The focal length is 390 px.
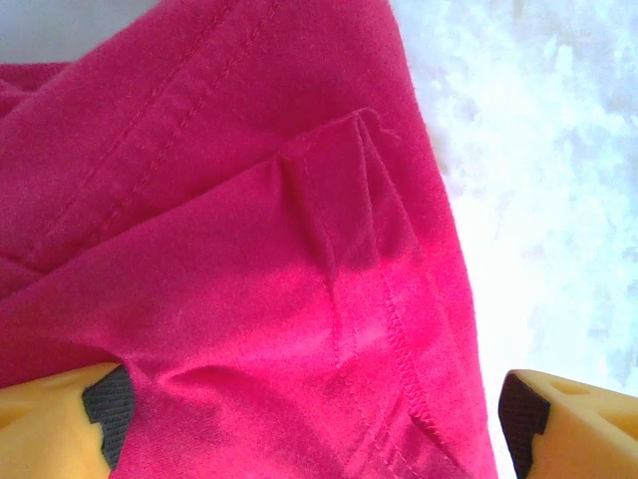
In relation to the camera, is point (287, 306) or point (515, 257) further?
point (515, 257)

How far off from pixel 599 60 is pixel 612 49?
14 mm

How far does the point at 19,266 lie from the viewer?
88mm

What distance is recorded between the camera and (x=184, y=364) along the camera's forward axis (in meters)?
0.100

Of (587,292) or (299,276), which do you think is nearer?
(299,276)

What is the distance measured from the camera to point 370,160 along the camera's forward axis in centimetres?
12.6

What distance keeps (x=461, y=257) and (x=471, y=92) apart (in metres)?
0.070

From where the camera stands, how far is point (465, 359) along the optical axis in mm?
145

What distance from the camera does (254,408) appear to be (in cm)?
11.1

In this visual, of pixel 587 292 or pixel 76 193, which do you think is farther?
pixel 587 292

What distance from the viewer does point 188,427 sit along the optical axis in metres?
0.103

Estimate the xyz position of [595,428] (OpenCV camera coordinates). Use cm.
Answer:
(4.7, 3.1, 6.5)

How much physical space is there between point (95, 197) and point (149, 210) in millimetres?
13

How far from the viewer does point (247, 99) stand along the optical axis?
11.1cm

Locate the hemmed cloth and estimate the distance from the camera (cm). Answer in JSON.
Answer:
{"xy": [249, 249], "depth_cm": 10.9}

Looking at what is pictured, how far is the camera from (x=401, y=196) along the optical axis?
0.133 metres

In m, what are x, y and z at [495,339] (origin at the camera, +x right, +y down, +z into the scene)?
(0.084, 0.044, 0.179)

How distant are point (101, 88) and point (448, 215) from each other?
0.113 m
